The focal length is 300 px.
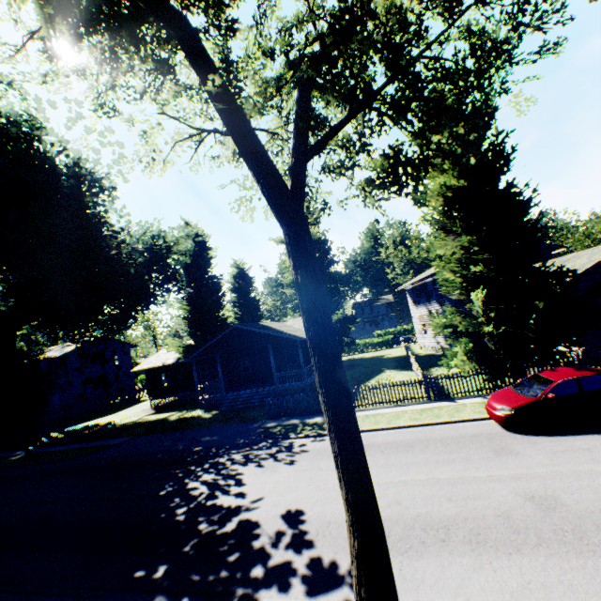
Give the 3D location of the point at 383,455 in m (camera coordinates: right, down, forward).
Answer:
(2.98, 5.58, 10.78)

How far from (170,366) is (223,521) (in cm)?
2691

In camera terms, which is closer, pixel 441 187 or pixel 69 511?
pixel 69 511

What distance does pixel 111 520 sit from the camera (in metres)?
9.97

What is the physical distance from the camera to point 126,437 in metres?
21.2

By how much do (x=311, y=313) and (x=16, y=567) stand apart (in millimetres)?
11714

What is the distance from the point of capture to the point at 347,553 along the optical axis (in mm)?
6523

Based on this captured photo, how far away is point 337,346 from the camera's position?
413cm

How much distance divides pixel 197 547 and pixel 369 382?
1803 centimetres

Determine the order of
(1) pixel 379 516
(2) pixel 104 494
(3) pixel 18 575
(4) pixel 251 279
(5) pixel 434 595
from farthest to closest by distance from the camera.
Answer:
(4) pixel 251 279
(2) pixel 104 494
(3) pixel 18 575
(5) pixel 434 595
(1) pixel 379 516

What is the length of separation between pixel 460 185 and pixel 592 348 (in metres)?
12.4

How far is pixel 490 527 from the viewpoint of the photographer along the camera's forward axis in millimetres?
6465

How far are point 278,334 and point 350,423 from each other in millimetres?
20445

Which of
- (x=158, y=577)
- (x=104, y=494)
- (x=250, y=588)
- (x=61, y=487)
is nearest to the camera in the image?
(x=250, y=588)

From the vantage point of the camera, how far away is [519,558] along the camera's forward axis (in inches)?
220

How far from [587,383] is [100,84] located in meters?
20.1

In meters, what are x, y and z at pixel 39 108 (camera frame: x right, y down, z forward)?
(-21.61, -15.93, 24.92)

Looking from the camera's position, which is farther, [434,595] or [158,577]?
[158,577]

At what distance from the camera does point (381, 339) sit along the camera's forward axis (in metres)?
47.2

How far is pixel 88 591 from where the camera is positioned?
22.8 ft

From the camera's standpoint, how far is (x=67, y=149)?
2375cm

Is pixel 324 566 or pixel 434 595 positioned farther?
pixel 324 566

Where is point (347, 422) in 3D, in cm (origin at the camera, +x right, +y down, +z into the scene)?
(62, 158, 392)
